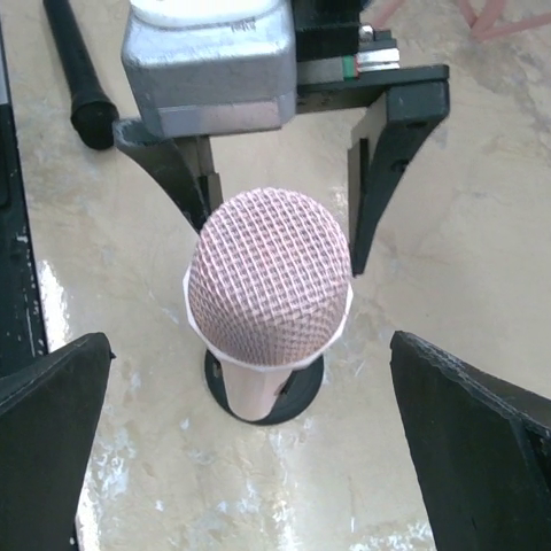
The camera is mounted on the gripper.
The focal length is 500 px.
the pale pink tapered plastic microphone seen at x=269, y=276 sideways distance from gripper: right by 0.6 cm
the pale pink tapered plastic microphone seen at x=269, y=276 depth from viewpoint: 12.1 cm
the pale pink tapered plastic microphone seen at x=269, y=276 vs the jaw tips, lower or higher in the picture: higher
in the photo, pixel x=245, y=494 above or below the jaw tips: below
